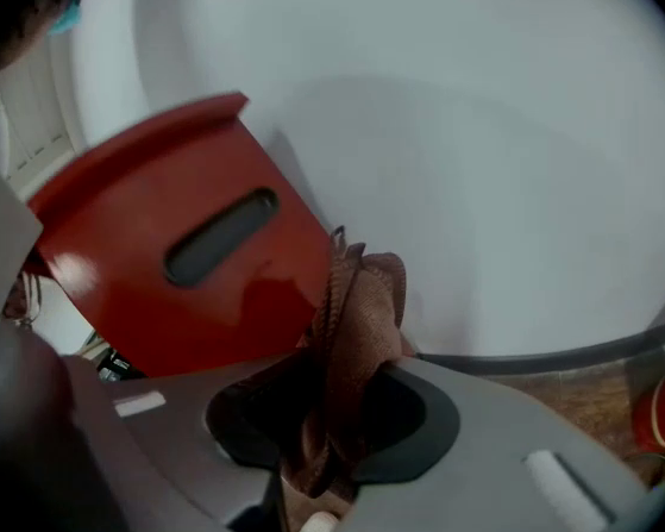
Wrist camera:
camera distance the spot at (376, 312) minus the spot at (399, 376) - 0.9 inches
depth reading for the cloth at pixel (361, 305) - 3.8 inches
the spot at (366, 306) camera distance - 3.8 inches
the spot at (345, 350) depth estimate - 3.6 inches
